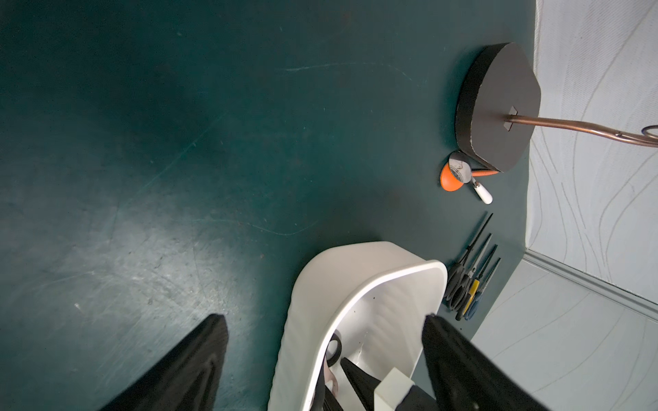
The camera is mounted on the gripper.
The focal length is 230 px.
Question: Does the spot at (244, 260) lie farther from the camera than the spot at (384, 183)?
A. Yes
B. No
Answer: B.

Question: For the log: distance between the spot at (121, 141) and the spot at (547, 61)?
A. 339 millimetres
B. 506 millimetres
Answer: B.

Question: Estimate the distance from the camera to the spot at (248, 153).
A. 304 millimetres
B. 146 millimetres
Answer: B.

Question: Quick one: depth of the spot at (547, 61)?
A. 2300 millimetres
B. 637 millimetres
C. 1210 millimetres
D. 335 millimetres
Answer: D.

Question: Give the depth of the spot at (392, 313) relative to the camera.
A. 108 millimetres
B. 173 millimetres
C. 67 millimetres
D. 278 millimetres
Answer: D.

